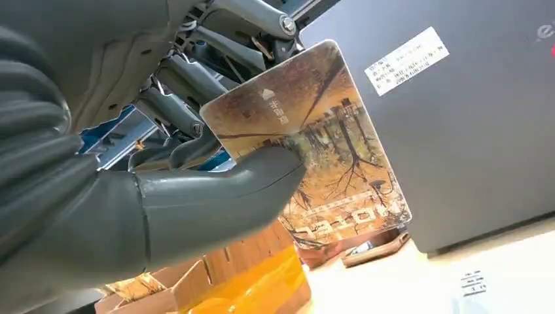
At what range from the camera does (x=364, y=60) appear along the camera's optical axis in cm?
25.7

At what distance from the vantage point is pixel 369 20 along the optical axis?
0.823 ft

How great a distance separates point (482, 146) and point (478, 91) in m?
0.04

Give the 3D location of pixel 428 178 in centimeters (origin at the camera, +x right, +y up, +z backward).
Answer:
(12.7, -1.5, -24.7)

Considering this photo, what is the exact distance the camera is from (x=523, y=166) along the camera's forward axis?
0.21m

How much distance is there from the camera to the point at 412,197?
0.26 meters

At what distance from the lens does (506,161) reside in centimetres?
21.9

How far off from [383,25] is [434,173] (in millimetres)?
138

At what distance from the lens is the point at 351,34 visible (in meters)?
0.26

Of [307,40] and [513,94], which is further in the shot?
[307,40]

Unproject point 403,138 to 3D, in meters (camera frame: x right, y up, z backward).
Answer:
(0.107, 0.021, -0.252)

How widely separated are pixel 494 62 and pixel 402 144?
9.1 cm

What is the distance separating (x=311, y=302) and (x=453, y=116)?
0.721 ft

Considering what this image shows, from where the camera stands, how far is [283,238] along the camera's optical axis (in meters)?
0.31

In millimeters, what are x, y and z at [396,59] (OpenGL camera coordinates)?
(98, 90, -245)

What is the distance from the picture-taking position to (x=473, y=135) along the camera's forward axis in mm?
227

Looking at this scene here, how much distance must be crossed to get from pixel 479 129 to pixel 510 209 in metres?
0.07

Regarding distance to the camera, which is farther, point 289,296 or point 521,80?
point 289,296

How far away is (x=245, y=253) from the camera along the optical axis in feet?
0.86

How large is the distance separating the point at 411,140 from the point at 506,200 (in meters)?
0.09
